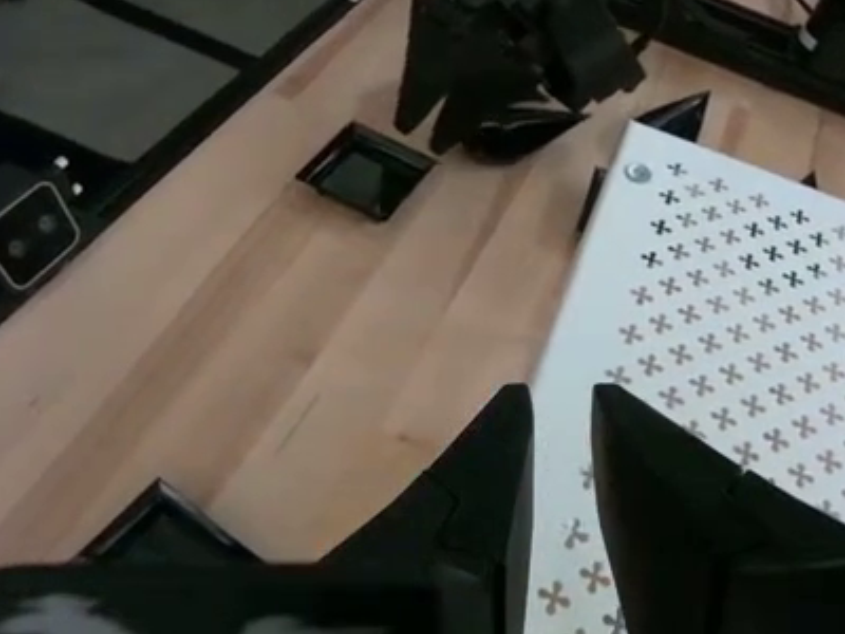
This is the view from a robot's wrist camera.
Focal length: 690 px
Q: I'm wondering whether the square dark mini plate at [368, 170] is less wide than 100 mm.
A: yes
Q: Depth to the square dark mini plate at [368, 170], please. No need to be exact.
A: Estimated at 0.42 m.
